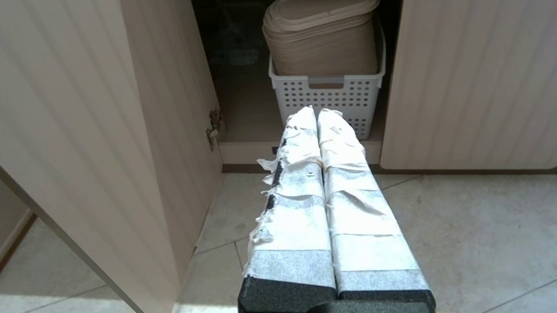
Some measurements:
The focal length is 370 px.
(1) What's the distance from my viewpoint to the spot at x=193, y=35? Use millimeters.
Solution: around 740 millimeters
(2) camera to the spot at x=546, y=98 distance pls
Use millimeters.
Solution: around 700 millimeters
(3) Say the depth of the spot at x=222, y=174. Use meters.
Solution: around 0.975 meters
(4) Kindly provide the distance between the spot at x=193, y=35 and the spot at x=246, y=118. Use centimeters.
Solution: around 32.3 centimeters
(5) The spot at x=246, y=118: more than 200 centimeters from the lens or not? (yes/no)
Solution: no
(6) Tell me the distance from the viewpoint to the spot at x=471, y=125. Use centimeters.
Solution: around 76.7 centimeters
